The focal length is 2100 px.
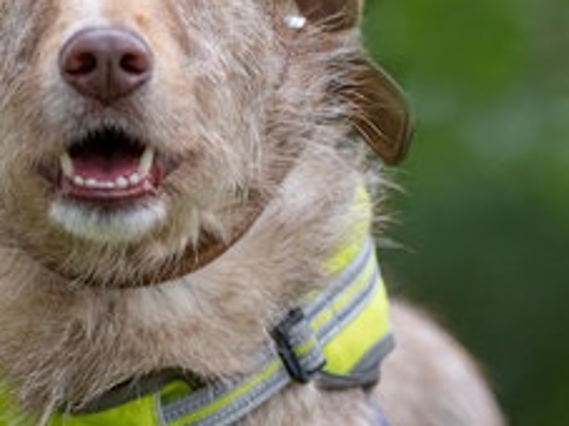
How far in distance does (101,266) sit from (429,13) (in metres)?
7.23

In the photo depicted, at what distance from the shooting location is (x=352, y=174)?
4845 millimetres

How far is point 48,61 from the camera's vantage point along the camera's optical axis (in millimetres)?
4170

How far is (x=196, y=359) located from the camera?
4.44 metres

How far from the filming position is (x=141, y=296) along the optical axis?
454 centimetres

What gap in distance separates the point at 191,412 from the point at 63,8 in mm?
880

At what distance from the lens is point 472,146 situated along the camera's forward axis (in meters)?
12.7

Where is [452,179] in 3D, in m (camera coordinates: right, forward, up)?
(1.10, 13.97, 0.22)

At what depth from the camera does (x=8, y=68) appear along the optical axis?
14.5 feet

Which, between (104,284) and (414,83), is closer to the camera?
(104,284)

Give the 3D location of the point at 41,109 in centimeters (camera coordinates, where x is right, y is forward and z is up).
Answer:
(-49, 422, 21)

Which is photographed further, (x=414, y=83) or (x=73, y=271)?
(x=414, y=83)

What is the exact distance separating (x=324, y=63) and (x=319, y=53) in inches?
1.1

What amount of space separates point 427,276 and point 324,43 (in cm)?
978

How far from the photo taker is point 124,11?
418cm

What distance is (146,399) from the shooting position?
4419 millimetres

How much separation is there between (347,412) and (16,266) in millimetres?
807

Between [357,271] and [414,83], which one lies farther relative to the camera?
[414,83]

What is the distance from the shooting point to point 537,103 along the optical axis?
39.3ft

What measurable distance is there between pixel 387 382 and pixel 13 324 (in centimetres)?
109

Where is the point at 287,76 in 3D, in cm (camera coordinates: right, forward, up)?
(1, 472, 31)
